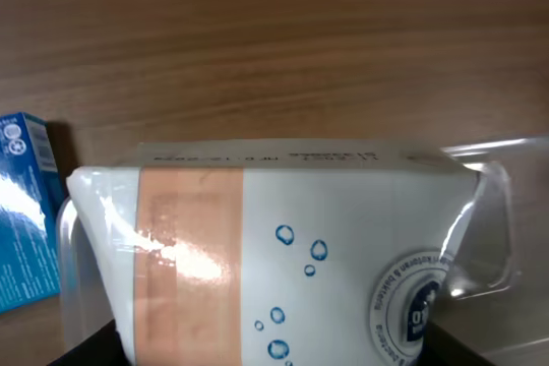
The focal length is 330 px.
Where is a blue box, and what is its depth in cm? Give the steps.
Location: (5, 183)
Endpoints: (7, 116), (7, 309)
Apparent size = 309 − 116 = 193 px
True size ≈ 11.4 cm
Depth = focal length × true size / apparent size = 330 × 11.4 / 193 = 19.5 cm
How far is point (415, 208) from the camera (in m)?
0.061
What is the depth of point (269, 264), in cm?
6.1
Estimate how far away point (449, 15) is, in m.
0.275
